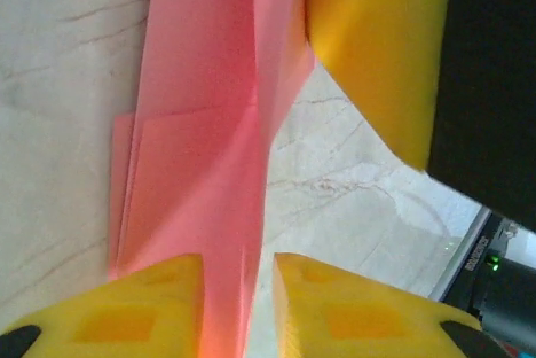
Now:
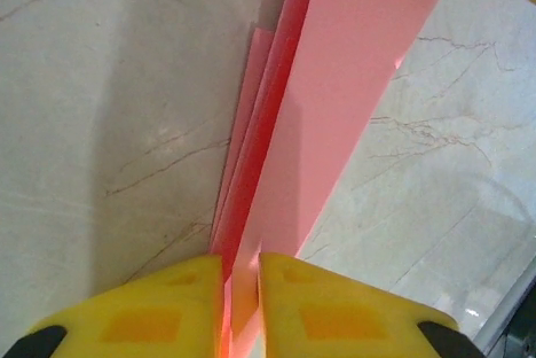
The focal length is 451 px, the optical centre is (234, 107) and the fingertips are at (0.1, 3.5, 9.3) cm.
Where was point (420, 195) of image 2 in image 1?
[325, 242]
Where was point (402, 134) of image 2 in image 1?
[301, 192]
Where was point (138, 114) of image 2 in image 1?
[6, 230]
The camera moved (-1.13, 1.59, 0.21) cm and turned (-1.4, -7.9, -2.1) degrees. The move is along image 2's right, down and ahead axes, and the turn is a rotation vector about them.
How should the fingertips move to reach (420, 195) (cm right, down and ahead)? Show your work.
Match in image 1: (325, 242)
Lens distortion: small
With the camera's turn undone = (325, 242) rotated by (1.4, 7.9, 2.1) degrees = (386, 239)
Parallax in y = 239 - 195 = 44 px
Pixels from centre = 239 - 107 = 132 px
Depth = (focal length × move down - pixels from centre × move ahead) / parallax = (451 × 1.59 - 132 × 0.21) / 44 = (717.09 - 27.72) / 44 = 689.37 / 44 = 15.7 cm
Right of the camera = (x - centre x) × depth / focal length = (420 - 234) × 15.7 / 451 = 6.5 cm
Down from the camera = (y - centre y) × depth / focal length = (195 - 107) × 15.7 / 451 = 3.1 cm
From the fingertips = (right, down, depth) - fingertips = (6.5, 3.1, 15.7) - (0.1, 3.5, 9.3) = (6.4, -0.4, 6.4) cm
Between the fingers? no
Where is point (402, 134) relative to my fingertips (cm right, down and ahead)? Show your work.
Match in image 1: (301, 192)
Lens distortion: small
With the camera's turn undone = (301, 192) rotated by (1.4, 7.9, 2.1) degrees = (363, 187)
Parallax in y = 187 - 134 = 53 px
Pixels from centre = 187 - 107 = 80 px
Depth = (focal length × move down - pixels from centre × move ahead) / parallax = (451 × 1.59 - 80 × 0.21) / 53 = (717.09 - 16.8) / 53 = 700.29 / 53 = 13.2 cm
Right of the camera = (x - centre x) × depth / focal length = (402 - 234) × 13.2 / 451 = 4.9 cm
Down from the camera = (y - centre y) × depth / focal length = (134 - 107) × 13.2 / 451 = 0.8 cm
From the fingertips = (right, down, depth) - fingertips = (4.9, 0.8, 13.2) - (0.1, 3.5, 9.3) = (4.8, -2.7, 3.9) cm
Between the fingers? no
